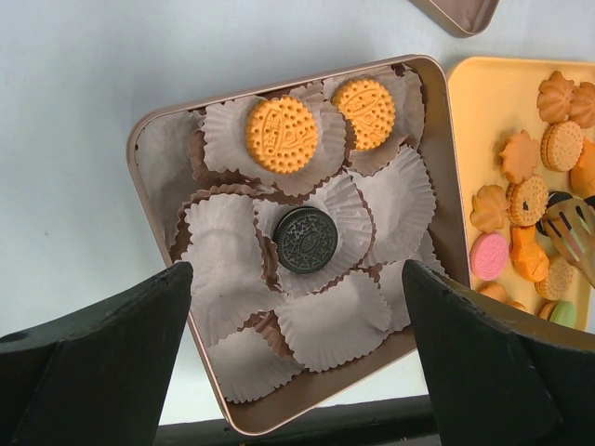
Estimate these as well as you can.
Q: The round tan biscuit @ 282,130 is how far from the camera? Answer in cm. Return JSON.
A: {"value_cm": 22.4}
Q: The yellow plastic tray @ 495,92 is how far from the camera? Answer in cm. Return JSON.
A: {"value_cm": 30.6}
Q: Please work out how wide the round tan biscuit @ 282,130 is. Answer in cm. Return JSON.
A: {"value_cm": 4.6}
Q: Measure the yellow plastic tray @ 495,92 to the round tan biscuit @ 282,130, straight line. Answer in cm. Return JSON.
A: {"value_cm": 20.2}
